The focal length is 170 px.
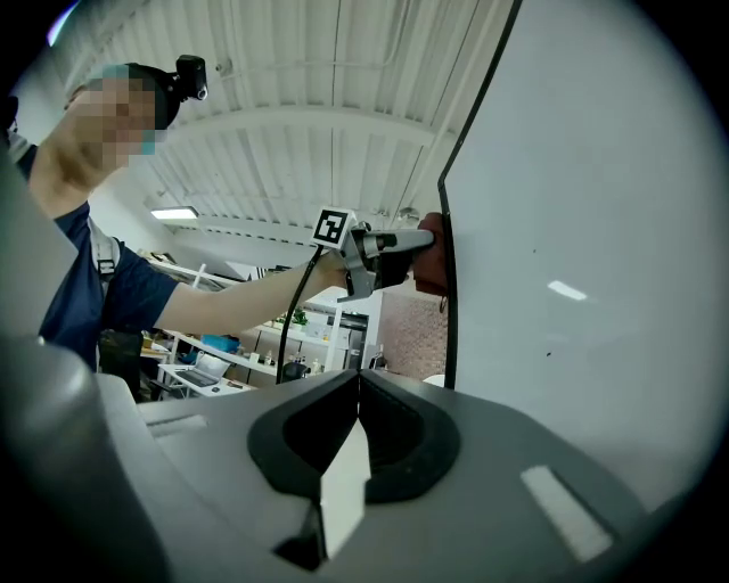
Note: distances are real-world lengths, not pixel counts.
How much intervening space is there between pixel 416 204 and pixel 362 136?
82.5 centimetres

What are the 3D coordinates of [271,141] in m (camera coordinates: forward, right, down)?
(1.115, -0.755, -1.248)

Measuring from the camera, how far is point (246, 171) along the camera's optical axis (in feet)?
4.620

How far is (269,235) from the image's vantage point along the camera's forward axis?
2228 millimetres

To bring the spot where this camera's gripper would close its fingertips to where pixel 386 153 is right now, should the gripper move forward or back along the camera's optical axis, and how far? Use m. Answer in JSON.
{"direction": "forward", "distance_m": 1.048}

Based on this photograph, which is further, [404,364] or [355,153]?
[404,364]

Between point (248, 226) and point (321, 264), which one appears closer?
point (321, 264)

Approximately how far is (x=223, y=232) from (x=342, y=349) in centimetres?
297.1

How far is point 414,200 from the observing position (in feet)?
5.107

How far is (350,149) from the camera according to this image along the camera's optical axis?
1173mm

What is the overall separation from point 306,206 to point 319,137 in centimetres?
87.4

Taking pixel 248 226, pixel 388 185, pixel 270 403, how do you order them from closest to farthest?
pixel 270 403 → pixel 388 185 → pixel 248 226

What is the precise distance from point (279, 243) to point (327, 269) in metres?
2.643

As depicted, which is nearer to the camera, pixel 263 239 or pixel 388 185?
pixel 388 185

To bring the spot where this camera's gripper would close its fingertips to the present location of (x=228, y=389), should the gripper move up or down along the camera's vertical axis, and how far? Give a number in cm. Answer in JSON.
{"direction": "down", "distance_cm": 87.2}

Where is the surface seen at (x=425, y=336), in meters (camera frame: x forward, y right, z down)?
(2.868, 1.153, 0.867)

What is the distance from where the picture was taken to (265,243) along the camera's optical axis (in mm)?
2525

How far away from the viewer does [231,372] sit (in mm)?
1785

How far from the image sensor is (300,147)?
117.8 centimetres

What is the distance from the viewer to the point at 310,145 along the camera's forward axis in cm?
115.4

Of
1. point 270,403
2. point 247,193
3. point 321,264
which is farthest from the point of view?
point 247,193

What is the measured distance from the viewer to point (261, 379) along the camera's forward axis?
2.370m

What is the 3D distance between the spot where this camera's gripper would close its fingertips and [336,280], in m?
0.201

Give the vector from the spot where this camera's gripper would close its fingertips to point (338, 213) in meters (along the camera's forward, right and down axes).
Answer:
(0.156, -0.027, -0.172)

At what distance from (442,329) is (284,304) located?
2.633 metres

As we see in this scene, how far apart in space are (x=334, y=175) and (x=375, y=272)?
1562 mm

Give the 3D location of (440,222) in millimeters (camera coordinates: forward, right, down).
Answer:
(261, 133, -108)
